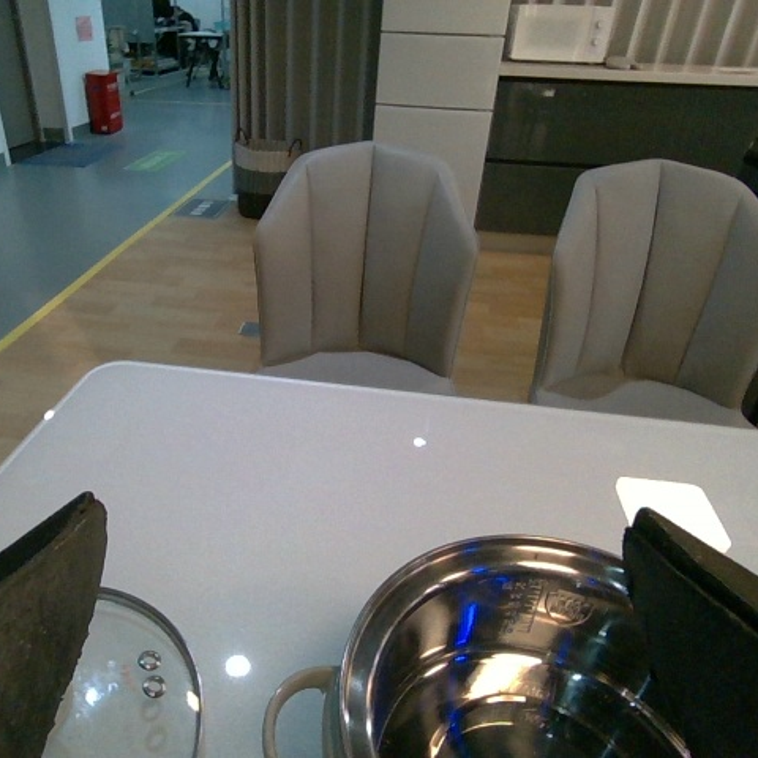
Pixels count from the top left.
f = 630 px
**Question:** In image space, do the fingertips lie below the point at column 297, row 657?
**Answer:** No

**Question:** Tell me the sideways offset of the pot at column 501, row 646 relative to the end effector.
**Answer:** Right: 116 millimeters

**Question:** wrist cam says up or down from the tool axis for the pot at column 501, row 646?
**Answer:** Down

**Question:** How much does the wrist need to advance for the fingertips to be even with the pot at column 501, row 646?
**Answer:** 185 millimeters

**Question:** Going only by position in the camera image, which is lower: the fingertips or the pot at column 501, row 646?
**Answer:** The pot at column 501, row 646

